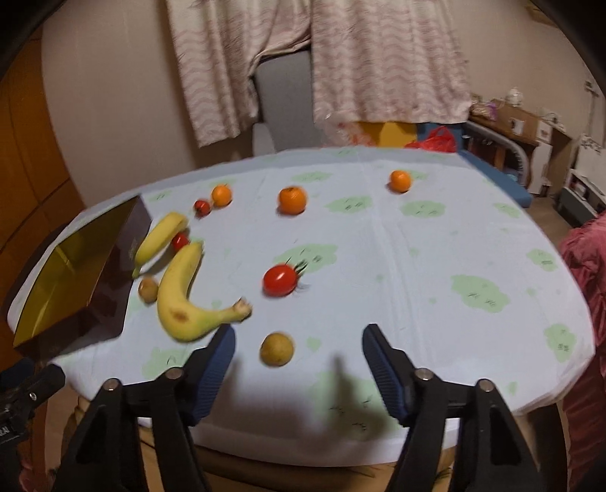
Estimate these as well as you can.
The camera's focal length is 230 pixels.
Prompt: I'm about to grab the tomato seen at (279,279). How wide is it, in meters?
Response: 0.031 meters

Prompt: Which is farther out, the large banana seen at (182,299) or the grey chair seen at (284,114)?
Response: The grey chair

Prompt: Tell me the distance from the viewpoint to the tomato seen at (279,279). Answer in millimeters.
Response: 200 millimeters

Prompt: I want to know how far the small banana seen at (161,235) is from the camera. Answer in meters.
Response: 0.241 meters

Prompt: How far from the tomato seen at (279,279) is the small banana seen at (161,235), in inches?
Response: 6.3 inches

